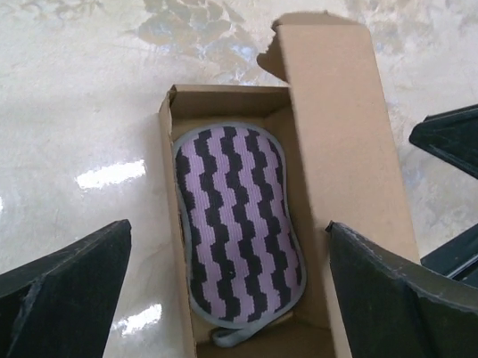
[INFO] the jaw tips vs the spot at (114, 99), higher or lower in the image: Lower.
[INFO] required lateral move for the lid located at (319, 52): Right.
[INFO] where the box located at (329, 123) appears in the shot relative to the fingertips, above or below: Above.
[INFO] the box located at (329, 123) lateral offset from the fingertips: 5 cm right.
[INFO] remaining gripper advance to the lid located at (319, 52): 7 cm.
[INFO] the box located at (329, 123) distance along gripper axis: 4 cm.
